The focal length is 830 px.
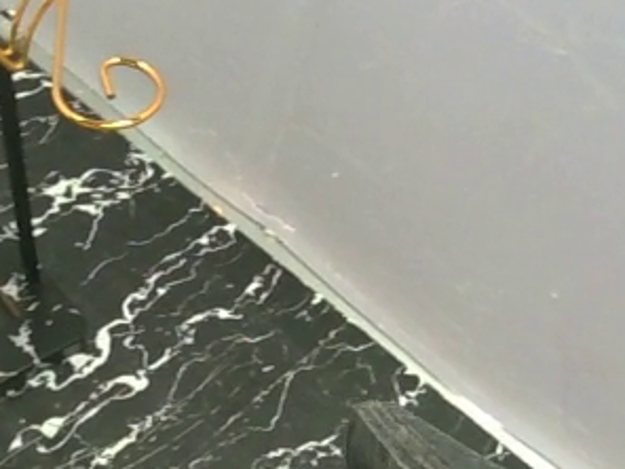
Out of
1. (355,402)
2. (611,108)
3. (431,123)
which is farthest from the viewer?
(355,402)

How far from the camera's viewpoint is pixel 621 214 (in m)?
0.561

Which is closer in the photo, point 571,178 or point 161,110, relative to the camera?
point 571,178

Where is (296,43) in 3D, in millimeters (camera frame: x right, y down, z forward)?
(-15, -145, 662)

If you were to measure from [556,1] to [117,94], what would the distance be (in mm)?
455

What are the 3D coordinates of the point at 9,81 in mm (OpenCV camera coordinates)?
(-185, -94, 497)

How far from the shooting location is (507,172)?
23.53 inches

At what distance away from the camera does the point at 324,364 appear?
690 millimetres

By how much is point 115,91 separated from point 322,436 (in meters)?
0.404

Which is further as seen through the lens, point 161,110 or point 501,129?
point 161,110

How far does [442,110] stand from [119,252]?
0.298 m

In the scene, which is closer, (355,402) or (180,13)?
(355,402)

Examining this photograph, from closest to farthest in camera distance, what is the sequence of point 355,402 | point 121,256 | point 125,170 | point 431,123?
point 431,123
point 355,402
point 121,256
point 125,170

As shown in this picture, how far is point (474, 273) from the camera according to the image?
65.8cm

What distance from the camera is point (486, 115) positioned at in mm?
587

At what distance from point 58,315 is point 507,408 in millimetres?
370

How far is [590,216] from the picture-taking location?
57.5 cm

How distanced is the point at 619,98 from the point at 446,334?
24.9cm

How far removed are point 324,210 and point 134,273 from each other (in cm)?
17.3

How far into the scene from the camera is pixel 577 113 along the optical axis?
0.547 m

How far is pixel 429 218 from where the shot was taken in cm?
66.1

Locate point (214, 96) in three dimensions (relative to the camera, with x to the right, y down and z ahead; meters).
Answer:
(-0.089, -0.122, 0.750)

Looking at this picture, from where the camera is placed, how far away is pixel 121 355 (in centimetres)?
65.5
